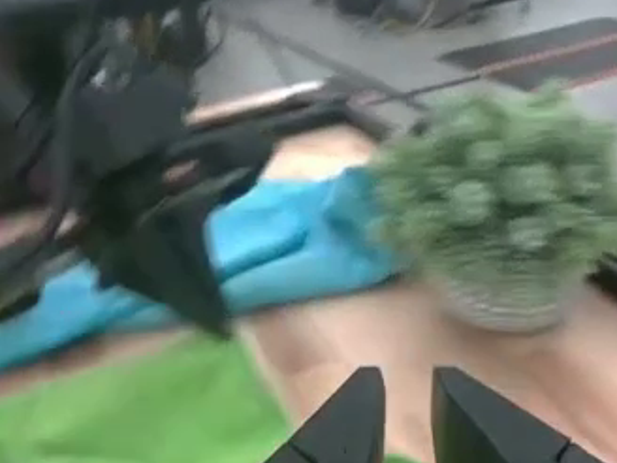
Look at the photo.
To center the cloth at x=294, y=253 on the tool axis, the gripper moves 55 millimeters to the left and 91 millimeters down.
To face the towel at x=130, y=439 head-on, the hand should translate 133 millimeters to the left and 145 millimeters down.
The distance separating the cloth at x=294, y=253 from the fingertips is 381 millimeters.
